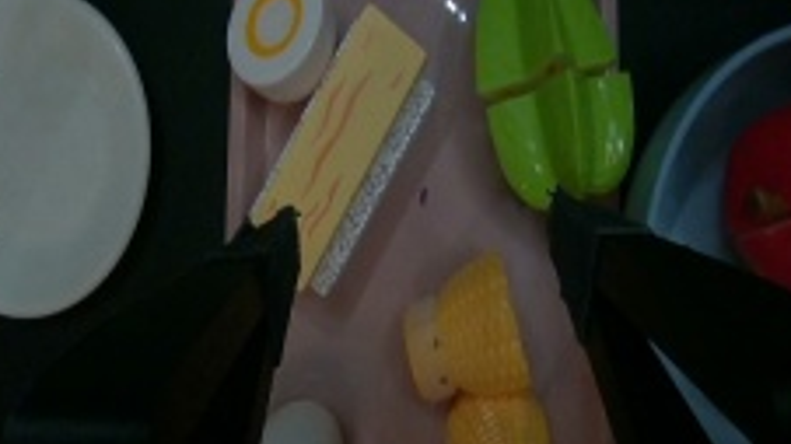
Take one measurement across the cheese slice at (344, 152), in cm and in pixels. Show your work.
Real span ≈ 2.8 cm
Edges: (299, 128), (370, 166)
Span in the image = √((370 − 299)² + (166 − 128)²) = 81 px
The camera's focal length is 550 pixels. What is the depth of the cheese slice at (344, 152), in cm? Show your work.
Depth = focal length × real span / span in the image = 550 × 2.8 / 81 = 19.0 cm
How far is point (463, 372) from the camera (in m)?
0.201
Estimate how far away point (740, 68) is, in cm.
18.2
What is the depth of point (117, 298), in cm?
23.5
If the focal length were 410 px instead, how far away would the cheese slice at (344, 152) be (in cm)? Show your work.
Depth = focal length × real span / span in the image = 410 × 2.8 / 81 = 14.2 cm
